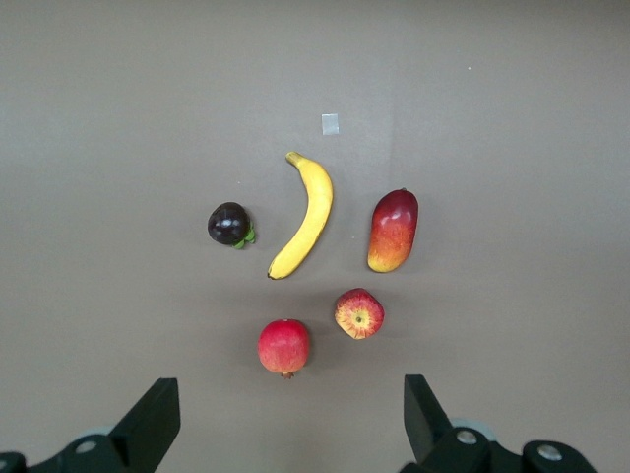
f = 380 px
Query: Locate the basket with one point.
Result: no basket visible
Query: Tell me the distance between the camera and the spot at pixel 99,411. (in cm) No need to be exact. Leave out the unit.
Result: 64
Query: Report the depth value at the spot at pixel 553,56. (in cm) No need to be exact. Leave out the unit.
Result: 54
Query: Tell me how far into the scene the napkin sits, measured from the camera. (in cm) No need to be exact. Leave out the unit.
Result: no napkin visible
